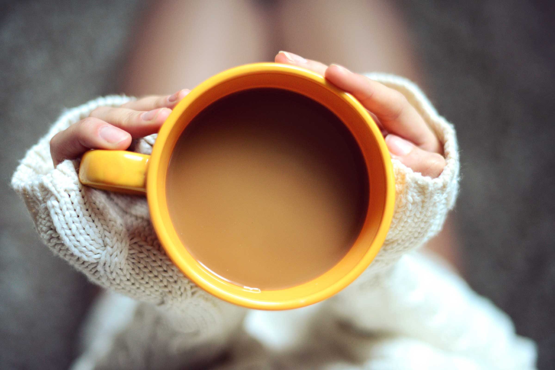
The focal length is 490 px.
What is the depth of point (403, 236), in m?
0.232
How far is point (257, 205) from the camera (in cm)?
21.0
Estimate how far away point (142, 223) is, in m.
0.231
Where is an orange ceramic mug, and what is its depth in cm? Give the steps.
Pixel: (159, 160)
Edge pixels: (81, 160), (392, 200)
Apparent span = √((392 - 81)² + (200 - 160)²) = 314 px
Real span ≈ 12.3 cm
Depth = focal length × real span / apparent span = 490 × 12.3 / 314 = 19.2 cm
